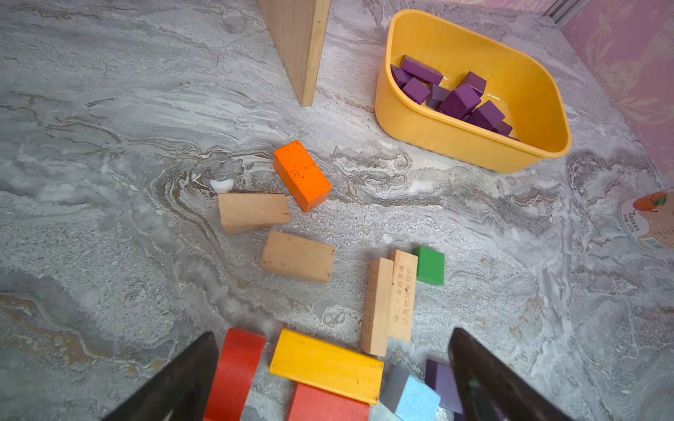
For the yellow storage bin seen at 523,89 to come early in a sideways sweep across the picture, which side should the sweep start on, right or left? Right
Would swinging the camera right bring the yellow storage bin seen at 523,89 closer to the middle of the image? Yes
